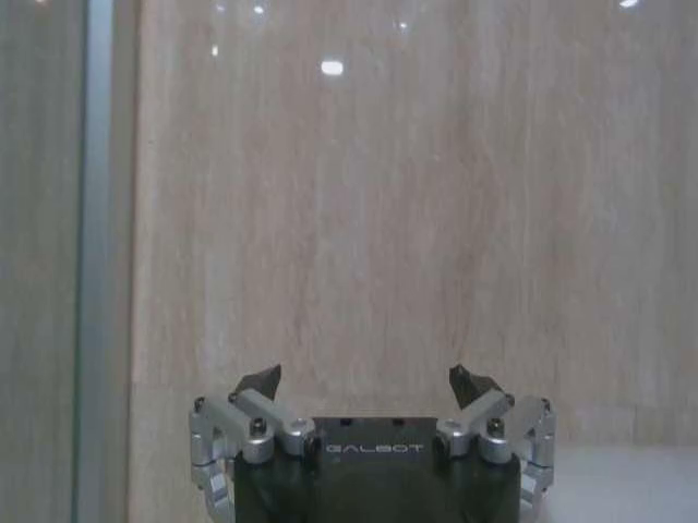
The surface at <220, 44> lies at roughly four hundred sixty-three millimetres from the camera.
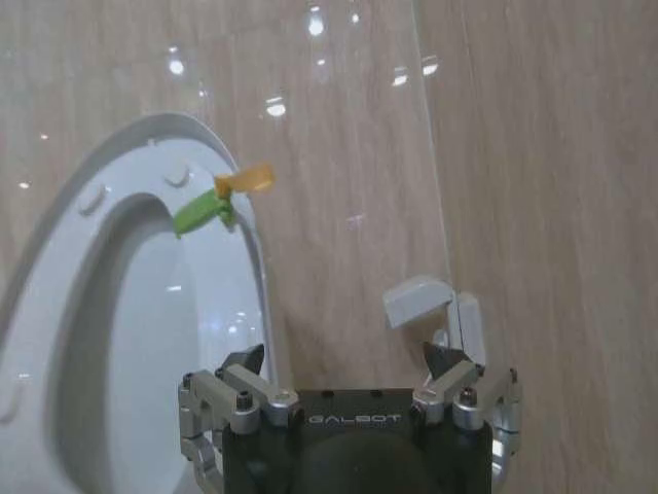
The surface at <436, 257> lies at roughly six hundred eighty-seven millimetres from the camera.
